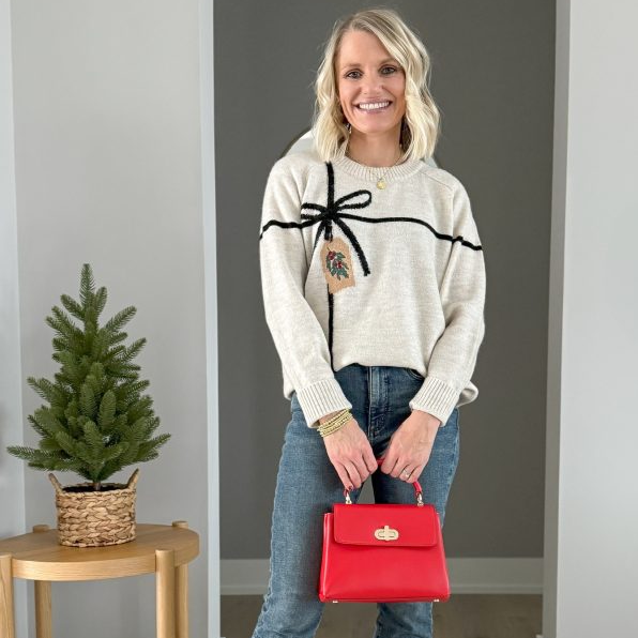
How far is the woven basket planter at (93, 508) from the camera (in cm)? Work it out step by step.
Edge pixels: (55, 508), (136, 508)
Physical size ≈ 16.5 cm
Size in pixels = 136 - 55 = 81 px
Focal length ≈ 970 px
Depth = focal length * physical size / size in pixels = 970 * 16.5 / 81 = 197.6 cm
